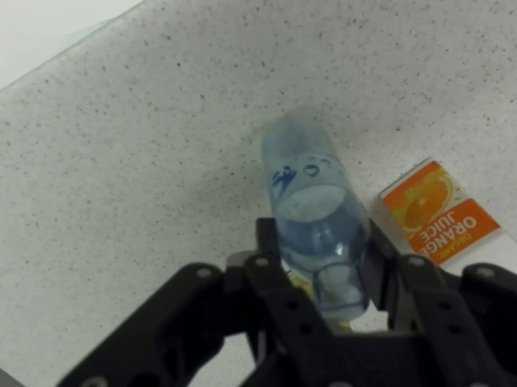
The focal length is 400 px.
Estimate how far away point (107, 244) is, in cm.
27.6
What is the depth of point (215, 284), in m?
0.115
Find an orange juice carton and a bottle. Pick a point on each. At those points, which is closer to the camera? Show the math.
Orange juice carton: pixel (452, 233), depth: about 19.5 cm
Bottle: pixel (318, 210), depth: about 14.8 cm
Comparison: 14.8 < 19.5
Answer: bottle
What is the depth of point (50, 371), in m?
0.349
